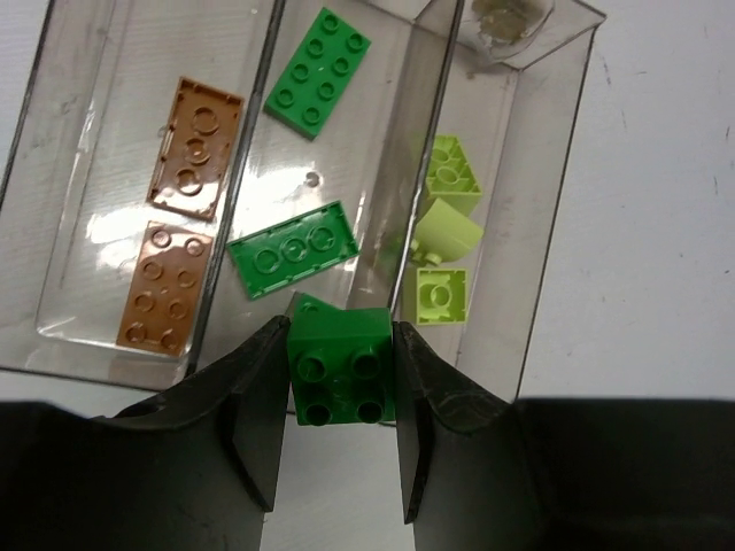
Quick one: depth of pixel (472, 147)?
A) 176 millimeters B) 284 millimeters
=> B)
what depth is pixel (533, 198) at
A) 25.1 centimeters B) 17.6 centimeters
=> A)
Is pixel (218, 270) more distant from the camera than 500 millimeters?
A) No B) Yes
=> A)
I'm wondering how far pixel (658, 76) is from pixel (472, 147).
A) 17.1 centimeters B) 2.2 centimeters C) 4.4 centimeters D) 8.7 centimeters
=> A)
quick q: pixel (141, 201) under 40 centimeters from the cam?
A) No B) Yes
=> B)
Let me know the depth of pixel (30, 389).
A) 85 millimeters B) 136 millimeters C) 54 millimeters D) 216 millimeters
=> D)
